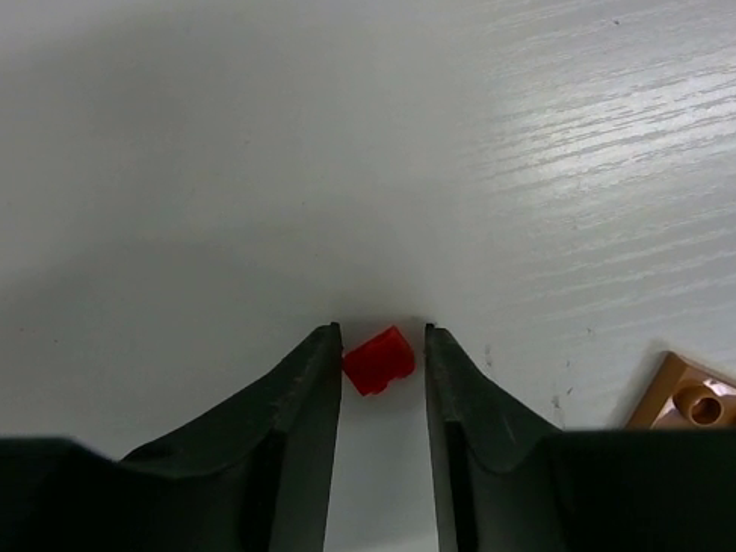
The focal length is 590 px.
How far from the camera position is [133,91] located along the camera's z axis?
142 mm

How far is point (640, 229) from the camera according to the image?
0.458 feet

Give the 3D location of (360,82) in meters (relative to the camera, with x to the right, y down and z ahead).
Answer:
(-0.002, -0.045, 0.137)

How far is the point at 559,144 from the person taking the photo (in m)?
0.137

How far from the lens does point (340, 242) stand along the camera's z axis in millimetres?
146

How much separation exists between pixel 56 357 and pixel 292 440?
10.0 centimetres

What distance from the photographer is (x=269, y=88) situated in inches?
5.47

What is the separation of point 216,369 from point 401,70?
0.088 metres

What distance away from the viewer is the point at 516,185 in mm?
140

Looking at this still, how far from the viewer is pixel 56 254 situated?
0.153 m

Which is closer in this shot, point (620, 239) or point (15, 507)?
point (15, 507)

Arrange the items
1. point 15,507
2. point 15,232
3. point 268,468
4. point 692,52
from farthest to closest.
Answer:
point 15,232
point 692,52
point 268,468
point 15,507

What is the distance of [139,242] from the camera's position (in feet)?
0.493

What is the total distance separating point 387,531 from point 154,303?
0.288 feet

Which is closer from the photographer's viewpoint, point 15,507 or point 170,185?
point 15,507

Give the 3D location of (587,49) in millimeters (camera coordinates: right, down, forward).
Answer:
(50, -52, 131)

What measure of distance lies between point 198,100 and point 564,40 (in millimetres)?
86
